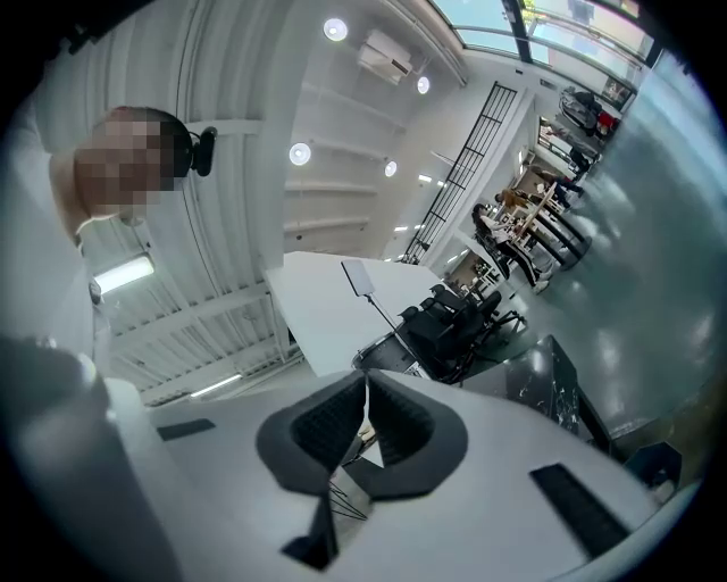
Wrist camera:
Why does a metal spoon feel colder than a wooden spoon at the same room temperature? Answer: Metal conducts heat away from your hand faster than wood does.
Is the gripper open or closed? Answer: Closed, or nearly so
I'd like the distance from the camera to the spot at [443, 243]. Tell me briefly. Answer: 6.22 m, roughly.
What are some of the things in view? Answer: In view are a gripper with black fingers, a person with a blurred face, black chairs, round ceiling lights, tables, people in the background and a shiny floor.
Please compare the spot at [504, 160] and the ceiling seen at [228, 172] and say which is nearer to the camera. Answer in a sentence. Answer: That would be the ceiling seen at [228, 172].
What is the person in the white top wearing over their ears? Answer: The person is wearing dark headphones or a similar headset on their head.
